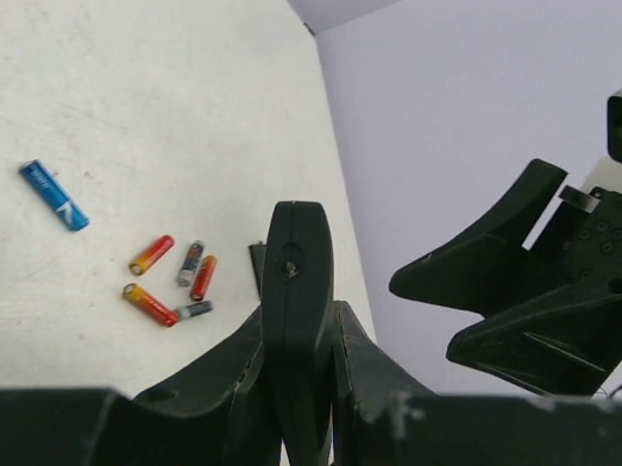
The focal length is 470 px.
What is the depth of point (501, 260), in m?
0.272
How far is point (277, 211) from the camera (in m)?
0.096
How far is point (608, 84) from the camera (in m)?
0.755
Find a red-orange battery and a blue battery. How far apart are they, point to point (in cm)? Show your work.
Red-orange battery: at (199, 290), depth: about 35.7 cm
Blue battery: at (35, 171), depth: about 24.4 cm
Gap in the image plane: about 9.1 cm
Depth gap = 35.7 - 24.4 = 11.3 cm
Total distance = sqrt(gap in the image plane^2 + depth gap^2) = sqrt(9.1^2 + 11.3^2) = 14.5 cm
